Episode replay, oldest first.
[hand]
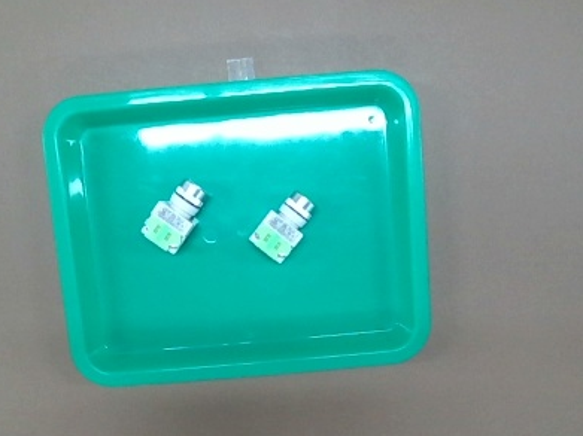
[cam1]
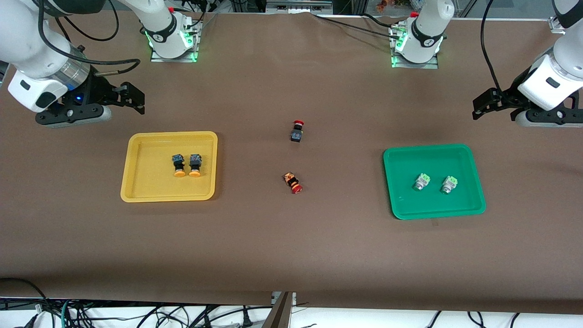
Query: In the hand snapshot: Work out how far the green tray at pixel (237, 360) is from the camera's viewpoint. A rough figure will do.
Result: 53 centimeters.
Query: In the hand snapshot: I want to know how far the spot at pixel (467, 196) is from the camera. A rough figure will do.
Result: 55 centimeters.
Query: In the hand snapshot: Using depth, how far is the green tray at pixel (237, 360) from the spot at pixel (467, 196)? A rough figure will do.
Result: 26 centimeters.
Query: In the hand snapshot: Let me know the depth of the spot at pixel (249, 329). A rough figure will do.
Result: 55 centimeters.
